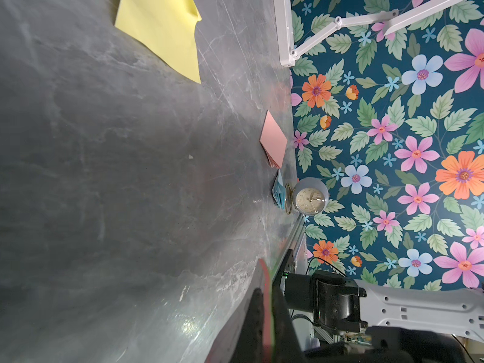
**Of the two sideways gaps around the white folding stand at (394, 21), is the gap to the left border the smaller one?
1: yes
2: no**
2: no

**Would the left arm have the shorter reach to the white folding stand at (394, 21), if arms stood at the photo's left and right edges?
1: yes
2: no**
2: no

